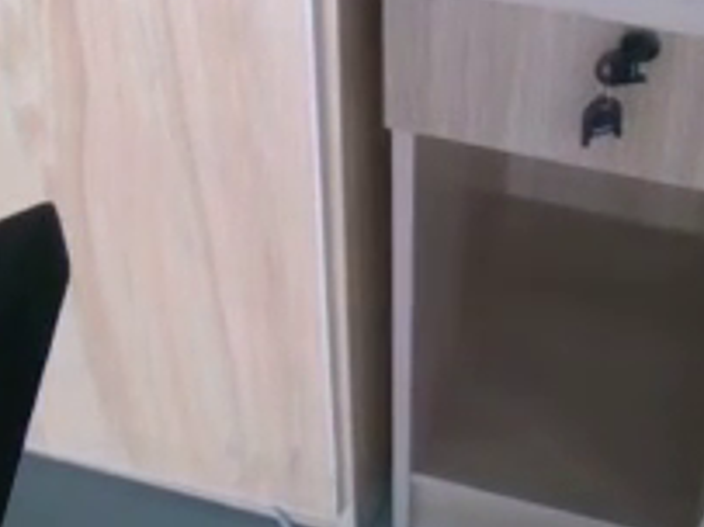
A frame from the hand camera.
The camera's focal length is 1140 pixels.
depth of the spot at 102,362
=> Depth: 90 centimeters.
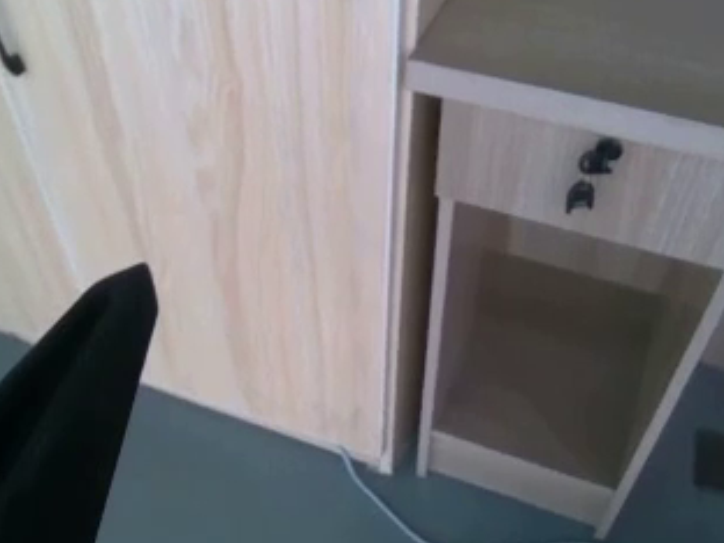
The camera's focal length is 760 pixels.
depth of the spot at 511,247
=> Depth: 115 centimeters.
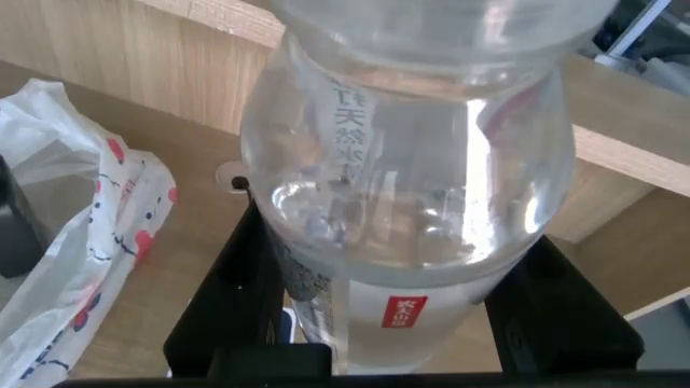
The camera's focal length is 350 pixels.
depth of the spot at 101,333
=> Depth: 30 centimeters.
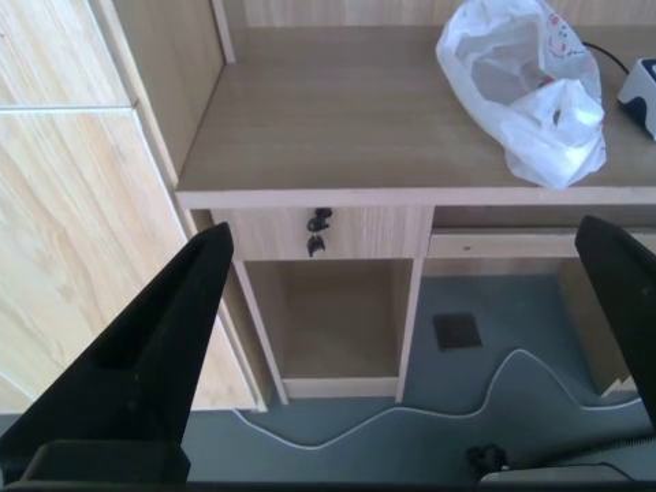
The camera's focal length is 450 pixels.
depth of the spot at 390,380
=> Depth: 92 centimeters.
